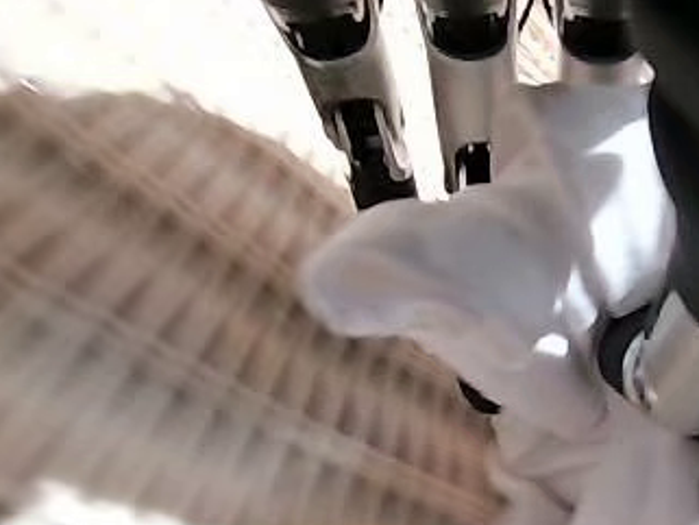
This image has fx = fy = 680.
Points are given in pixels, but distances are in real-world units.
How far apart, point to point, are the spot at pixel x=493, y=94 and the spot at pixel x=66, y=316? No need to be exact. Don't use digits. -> eleven centimetres
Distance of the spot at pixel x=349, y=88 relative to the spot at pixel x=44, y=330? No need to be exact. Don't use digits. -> nine centimetres
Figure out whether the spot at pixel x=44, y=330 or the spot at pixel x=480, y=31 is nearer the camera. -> the spot at pixel x=480, y=31
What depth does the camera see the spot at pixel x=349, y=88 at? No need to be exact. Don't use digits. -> twelve centimetres
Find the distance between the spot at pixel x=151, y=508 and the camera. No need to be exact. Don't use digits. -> fifteen centimetres
